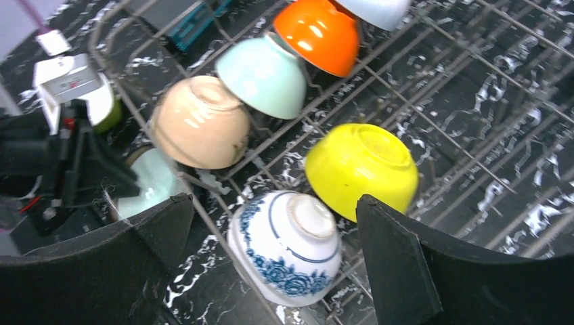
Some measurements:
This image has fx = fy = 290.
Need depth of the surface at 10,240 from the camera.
Around 46.8 centimeters
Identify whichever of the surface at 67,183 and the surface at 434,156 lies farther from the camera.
The surface at 434,156
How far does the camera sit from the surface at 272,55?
Around 32.5 centimeters
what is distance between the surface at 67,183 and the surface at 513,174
Around 51.9 centimeters
